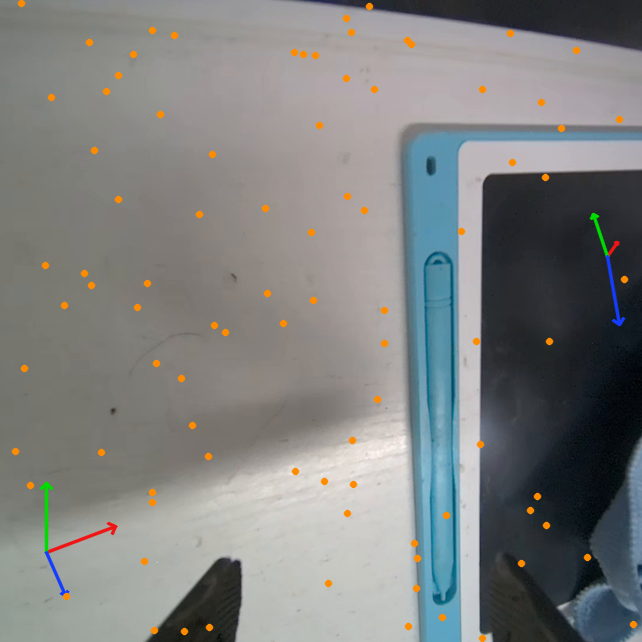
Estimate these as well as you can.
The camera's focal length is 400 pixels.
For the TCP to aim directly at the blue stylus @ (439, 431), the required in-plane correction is 2.6 cm right and 0.0 cm up.
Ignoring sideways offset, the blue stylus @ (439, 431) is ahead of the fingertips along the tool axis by 5.2 cm.
